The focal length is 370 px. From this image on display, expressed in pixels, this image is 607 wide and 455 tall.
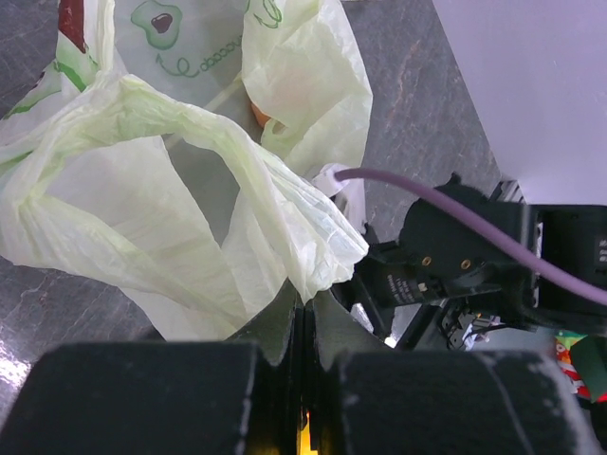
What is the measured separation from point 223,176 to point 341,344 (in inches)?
13.59

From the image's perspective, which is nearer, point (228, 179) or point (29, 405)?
point (29, 405)

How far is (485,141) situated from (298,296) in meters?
0.749

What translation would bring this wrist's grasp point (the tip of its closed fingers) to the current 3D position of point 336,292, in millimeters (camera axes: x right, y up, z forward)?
(24, -33, 152)

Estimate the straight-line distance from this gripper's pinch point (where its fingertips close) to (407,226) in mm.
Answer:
106

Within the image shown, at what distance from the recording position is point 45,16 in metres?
0.308

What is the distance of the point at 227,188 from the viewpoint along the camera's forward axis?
0.400 m

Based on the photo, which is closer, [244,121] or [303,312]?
[303,312]

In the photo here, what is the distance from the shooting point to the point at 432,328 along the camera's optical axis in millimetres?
617

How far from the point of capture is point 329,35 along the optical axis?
0.893 ft

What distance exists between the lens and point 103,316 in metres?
0.329

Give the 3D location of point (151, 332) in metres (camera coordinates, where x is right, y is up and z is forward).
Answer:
(-0.151, -0.099, 0.353)

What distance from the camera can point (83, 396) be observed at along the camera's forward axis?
0.101 feet

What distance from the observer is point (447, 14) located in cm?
66.3

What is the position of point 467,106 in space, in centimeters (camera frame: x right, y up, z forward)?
(30.2, 23.3, 70.5)

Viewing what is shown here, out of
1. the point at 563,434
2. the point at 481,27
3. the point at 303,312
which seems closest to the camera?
the point at 563,434

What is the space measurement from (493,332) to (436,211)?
0.628 meters

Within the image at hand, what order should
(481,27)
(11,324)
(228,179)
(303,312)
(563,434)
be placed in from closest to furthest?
(563,434), (303,312), (11,324), (228,179), (481,27)

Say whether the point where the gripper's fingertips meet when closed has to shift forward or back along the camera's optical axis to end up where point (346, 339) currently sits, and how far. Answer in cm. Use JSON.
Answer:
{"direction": "back", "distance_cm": 6.8}

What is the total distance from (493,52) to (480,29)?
0.047 meters

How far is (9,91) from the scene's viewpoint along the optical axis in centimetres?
29.2

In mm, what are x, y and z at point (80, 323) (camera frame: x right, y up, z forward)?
(-197, -82, 318)

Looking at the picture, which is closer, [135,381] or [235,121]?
[135,381]

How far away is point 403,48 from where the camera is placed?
0.594 m

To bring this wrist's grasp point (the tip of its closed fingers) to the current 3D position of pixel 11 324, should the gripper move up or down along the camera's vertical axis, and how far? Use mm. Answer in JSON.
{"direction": "down", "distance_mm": 57}

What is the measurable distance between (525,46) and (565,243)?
0.554 metres

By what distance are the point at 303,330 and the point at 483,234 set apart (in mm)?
150
